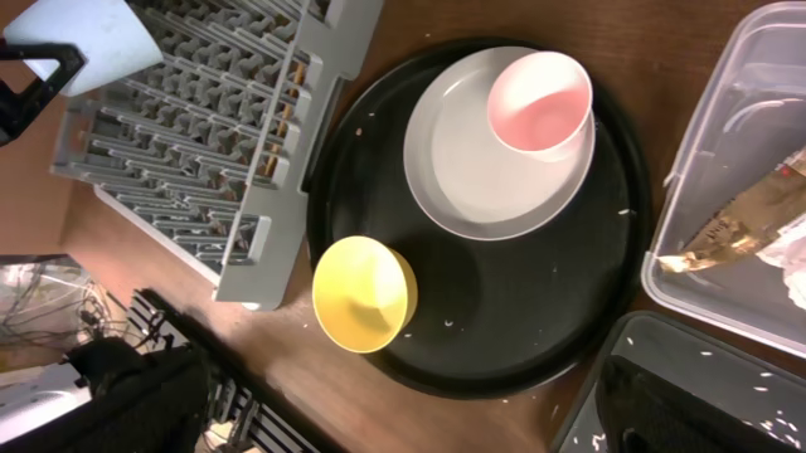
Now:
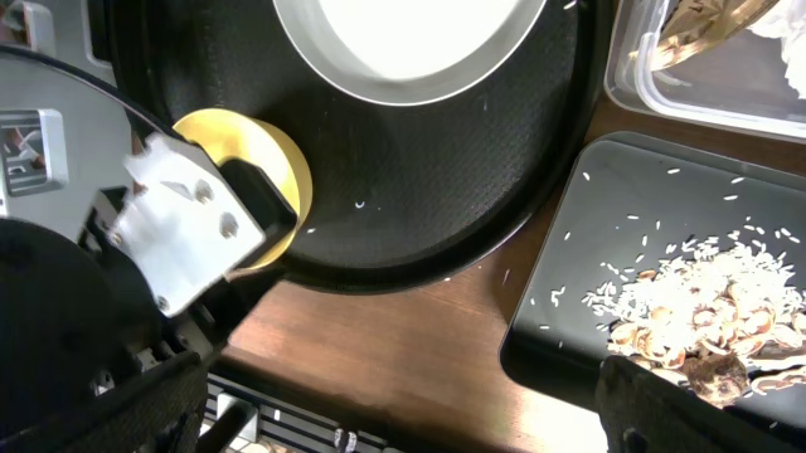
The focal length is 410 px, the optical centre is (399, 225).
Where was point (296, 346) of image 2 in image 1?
[369, 430]
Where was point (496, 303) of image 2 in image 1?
[541, 433]
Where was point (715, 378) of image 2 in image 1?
out of view
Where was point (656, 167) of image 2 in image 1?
[691, 347]
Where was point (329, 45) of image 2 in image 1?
[450, 209]
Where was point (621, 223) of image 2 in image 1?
hidden
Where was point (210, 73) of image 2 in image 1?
[366, 213]
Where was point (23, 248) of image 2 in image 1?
moved
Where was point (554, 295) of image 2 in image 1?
[595, 439]
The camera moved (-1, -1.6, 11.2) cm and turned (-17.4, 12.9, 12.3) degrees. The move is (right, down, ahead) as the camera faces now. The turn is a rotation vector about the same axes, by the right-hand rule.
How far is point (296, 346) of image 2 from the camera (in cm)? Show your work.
Same point in image 1: (369, 430)
Lens distortion: small
Corrected for the turn = (369, 430) rotated by (17.4, -12.9, -12.3) degrees = (310, 306)
Shift in y = 306 − 346 = -40 px
Pixels from centre = 306 − 225 = 81 px
Depth = (focal length × move down − pixels from centre × move ahead) / shift = (410 × (-1.6) − 81 × 11.2) / (-40) = (-656 − 907.2) / (-40) = -1563.2 / (-40) = 39.1 cm
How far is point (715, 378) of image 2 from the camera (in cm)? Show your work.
Same point in image 1: out of view, so can't triangulate
Depth ≈ 26.9 cm
